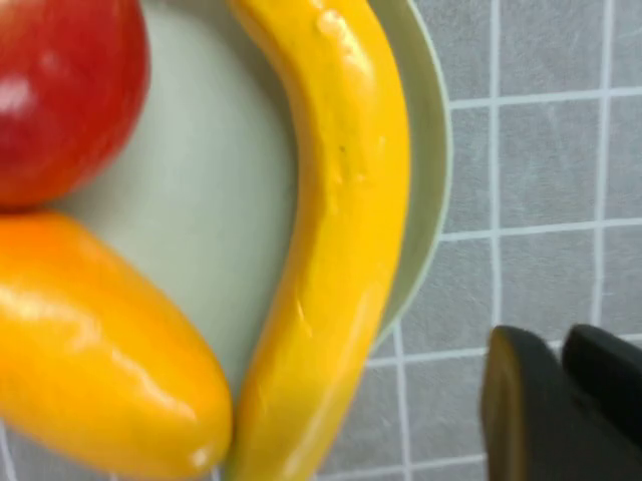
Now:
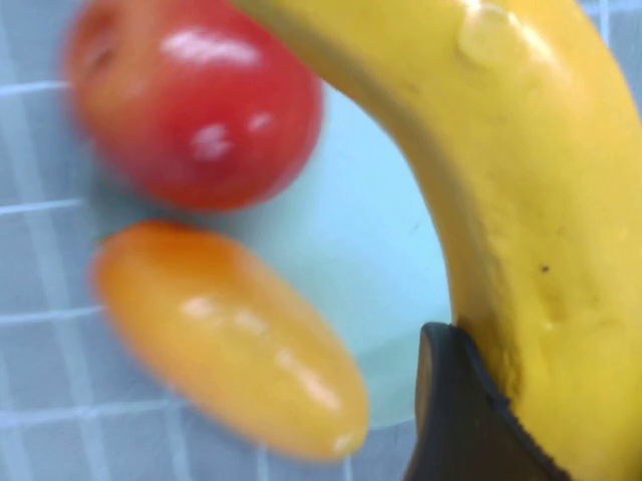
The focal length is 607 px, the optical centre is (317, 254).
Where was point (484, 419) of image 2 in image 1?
on the gripper
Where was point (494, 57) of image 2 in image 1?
moved
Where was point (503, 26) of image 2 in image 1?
moved
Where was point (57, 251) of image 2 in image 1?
out of view
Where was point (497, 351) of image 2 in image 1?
moved
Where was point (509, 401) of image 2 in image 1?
on the gripper
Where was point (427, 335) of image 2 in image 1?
on the gripper
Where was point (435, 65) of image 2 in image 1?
moved
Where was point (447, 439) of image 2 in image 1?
on the gripper
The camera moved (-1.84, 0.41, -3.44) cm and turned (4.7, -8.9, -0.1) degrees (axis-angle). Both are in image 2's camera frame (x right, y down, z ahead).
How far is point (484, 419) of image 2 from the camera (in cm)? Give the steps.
In image 1: it moves with the camera, so can't triangulate
Depth ≈ 7.7 cm
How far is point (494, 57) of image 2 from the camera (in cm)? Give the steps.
In image 1: it moved, so can't triangulate
Depth ≈ 7.4 cm
